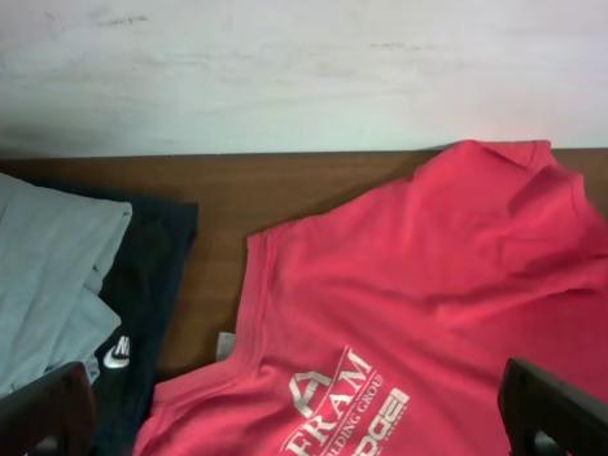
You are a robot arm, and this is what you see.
Q: If only the gripper can move, must it move right to line up with the logo @ (x=114, y=360)?
A: No.
Q: Which way, left or right, should the grey garment @ (x=0, y=246) be dragged across the image to reach the dark garment @ (x=140, y=285)?
A: Right.
Q: As pictured, is the shirt @ (x=444, y=279) to the right or the left of the gripper fingers?
A: Right.
Q: Looking from the logo @ (x=114, y=360) in the image, is the shirt @ (x=444, y=279) up or down?
A: Up.
Q: As seen in the frame, should the dark garment @ (x=140, y=285) be carried up or down to reach the logo @ (x=114, y=360)?
A: Down.
